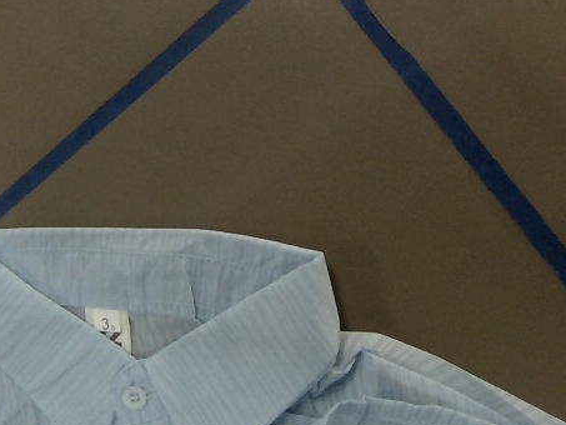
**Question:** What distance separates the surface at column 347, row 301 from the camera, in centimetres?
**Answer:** 26.8 centimetres.

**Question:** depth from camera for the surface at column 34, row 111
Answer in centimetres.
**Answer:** 29.6 centimetres.

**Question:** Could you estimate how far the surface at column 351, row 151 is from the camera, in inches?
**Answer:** 10.4 inches.

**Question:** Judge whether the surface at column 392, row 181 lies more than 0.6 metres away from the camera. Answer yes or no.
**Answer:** No.

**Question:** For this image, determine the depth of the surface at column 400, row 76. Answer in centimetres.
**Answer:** 25.7 centimetres.

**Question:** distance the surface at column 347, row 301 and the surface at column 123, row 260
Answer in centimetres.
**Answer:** 11.2 centimetres.

